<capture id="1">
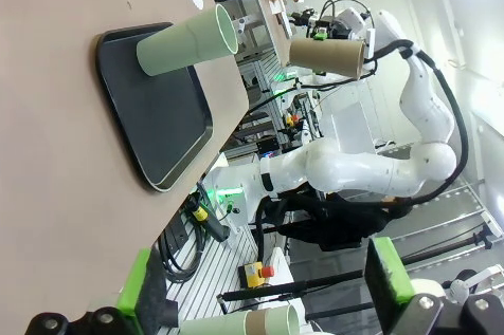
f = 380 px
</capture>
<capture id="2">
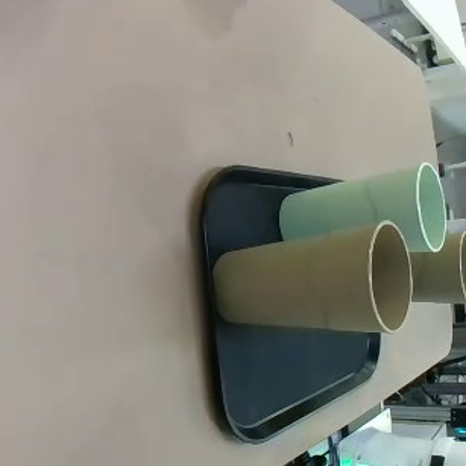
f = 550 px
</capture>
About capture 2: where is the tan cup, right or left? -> right
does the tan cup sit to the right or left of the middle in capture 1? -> right
